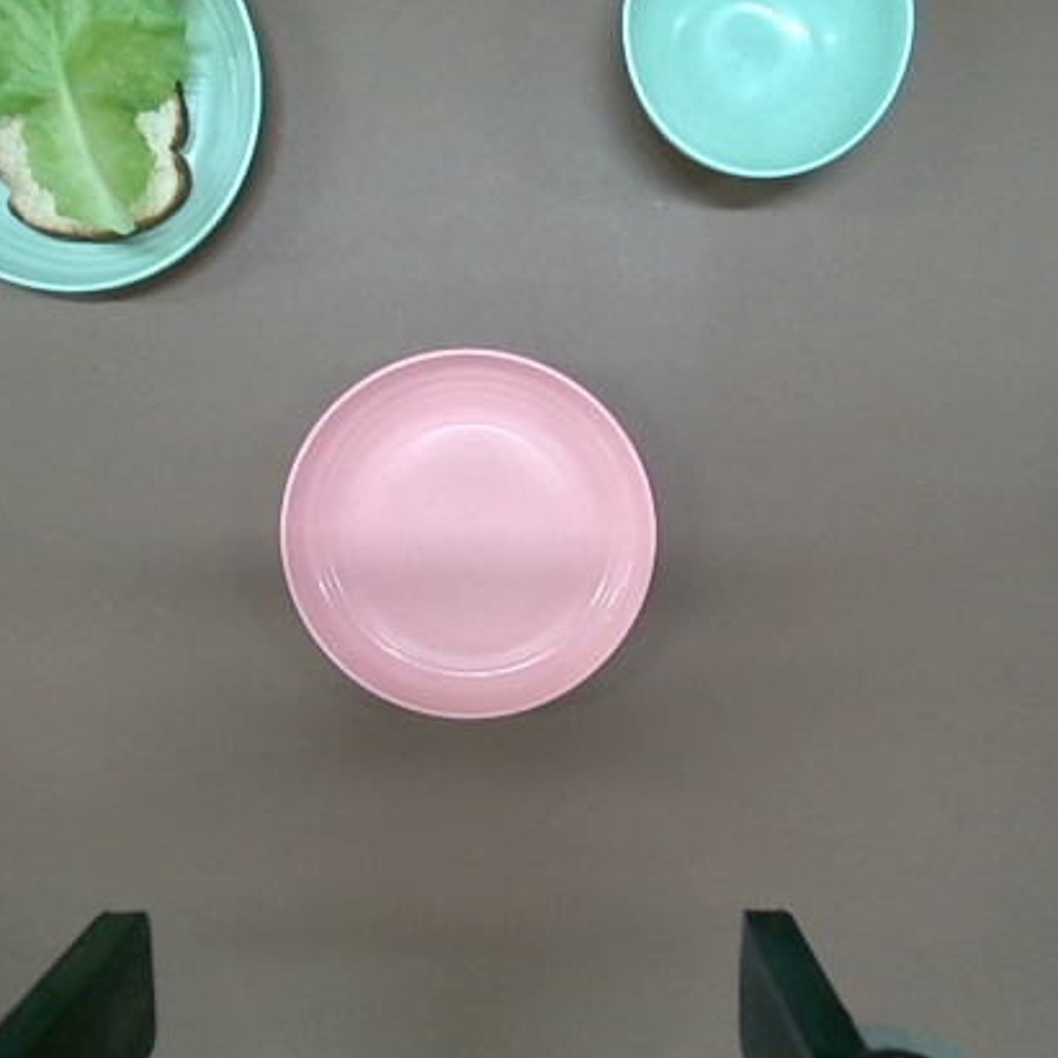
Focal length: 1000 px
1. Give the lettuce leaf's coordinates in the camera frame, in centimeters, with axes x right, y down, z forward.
(-21.2, -25.5, 47.3)
